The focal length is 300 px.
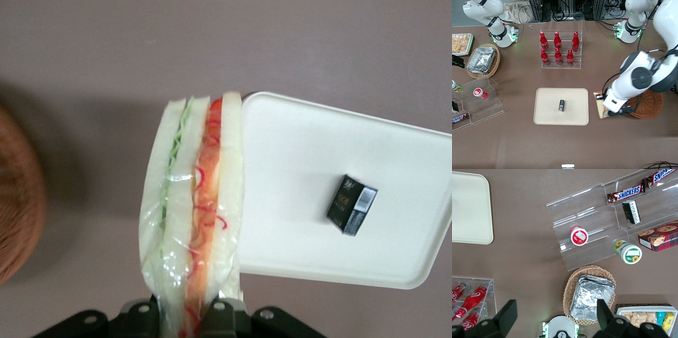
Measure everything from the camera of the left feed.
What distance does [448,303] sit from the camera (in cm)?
53.6

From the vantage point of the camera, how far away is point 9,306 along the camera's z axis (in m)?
0.441

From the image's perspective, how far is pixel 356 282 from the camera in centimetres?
50.1

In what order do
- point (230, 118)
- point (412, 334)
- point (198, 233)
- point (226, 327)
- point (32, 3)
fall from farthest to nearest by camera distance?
point (412, 334)
point (32, 3)
point (230, 118)
point (198, 233)
point (226, 327)

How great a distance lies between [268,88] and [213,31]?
0.101 metres

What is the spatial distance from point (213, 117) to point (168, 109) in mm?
28

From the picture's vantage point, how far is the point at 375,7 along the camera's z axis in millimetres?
389

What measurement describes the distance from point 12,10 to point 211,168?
35.9 centimetres

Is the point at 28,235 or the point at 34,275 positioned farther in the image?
the point at 34,275

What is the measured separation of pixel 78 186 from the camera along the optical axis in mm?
406

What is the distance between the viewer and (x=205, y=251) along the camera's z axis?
0.127 metres

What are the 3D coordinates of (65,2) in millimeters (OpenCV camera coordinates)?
(-186, -194, 348)

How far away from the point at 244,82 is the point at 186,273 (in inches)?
12.52

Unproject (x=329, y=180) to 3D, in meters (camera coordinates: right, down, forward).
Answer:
(0.154, 0.017, 0.445)

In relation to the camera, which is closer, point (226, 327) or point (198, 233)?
point (226, 327)

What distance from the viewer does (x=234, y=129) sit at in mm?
159

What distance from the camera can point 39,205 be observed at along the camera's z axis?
1.165ft

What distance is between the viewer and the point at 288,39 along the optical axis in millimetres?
387

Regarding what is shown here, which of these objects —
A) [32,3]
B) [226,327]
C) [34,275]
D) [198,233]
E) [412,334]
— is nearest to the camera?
[226,327]

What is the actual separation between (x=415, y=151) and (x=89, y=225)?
19.22 inches

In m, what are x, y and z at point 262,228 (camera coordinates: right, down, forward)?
(0.055, 0.090, 0.453)

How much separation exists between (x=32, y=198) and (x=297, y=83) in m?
0.356

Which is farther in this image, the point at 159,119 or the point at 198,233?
the point at 159,119
